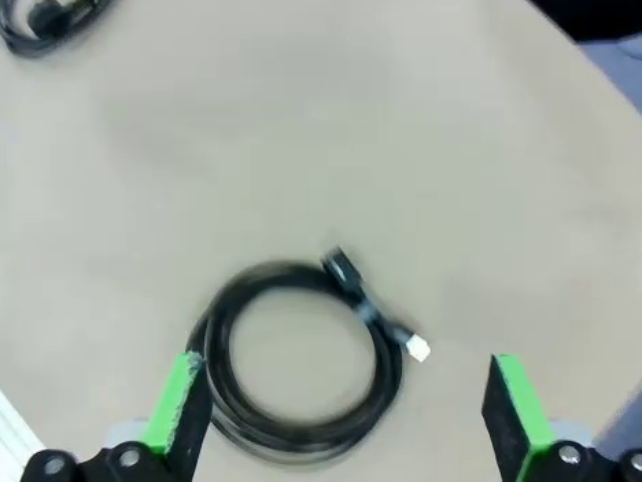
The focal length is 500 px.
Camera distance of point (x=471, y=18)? 39.4cm
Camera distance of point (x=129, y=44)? 40.4cm
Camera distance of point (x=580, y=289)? 37.2cm
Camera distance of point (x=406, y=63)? 39.2cm
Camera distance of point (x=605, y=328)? 36.8cm
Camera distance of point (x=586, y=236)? 37.5cm
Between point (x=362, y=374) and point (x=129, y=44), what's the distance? 34.8cm
